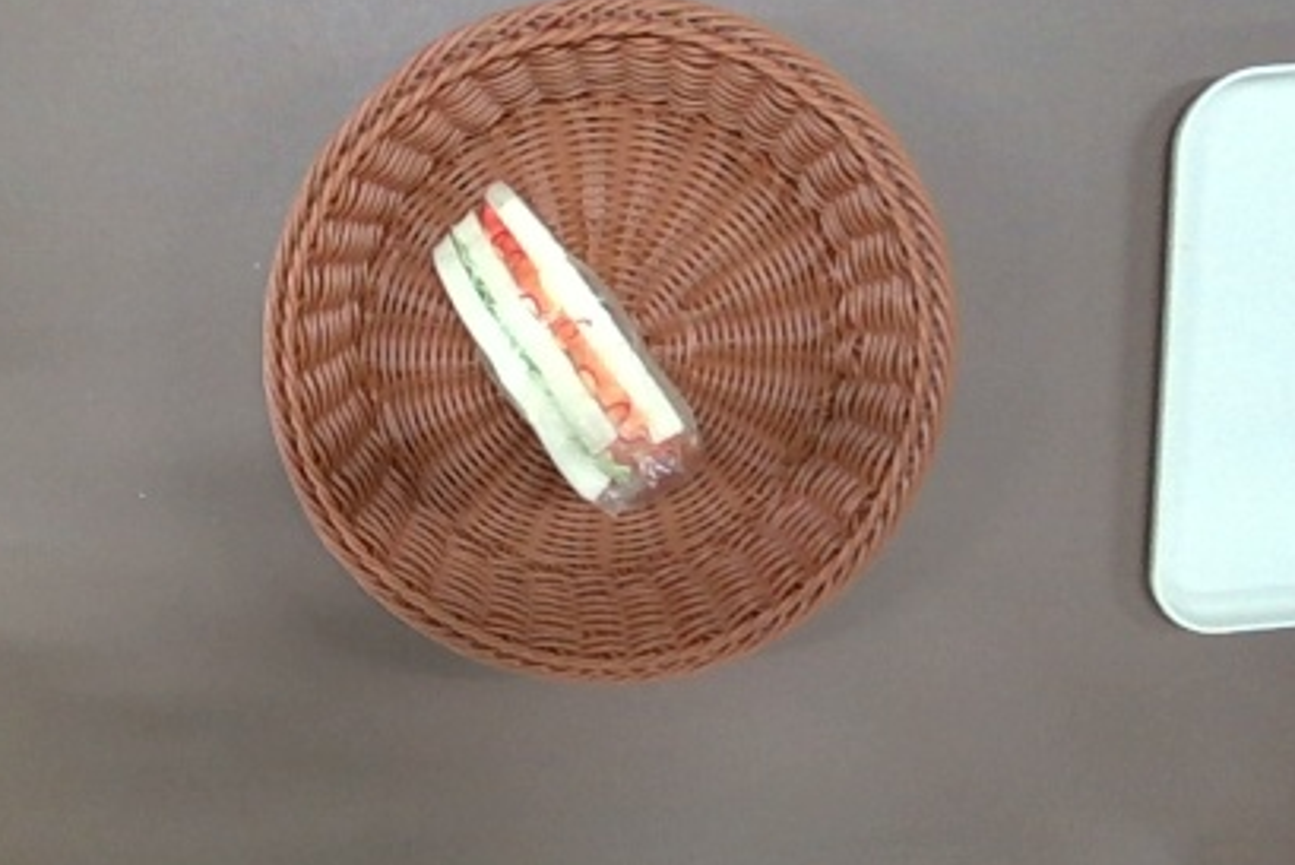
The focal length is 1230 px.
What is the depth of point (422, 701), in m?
0.621
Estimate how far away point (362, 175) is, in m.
0.511
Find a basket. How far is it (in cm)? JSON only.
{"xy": [770, 172], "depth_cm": 54.1}
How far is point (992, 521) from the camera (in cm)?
59.8
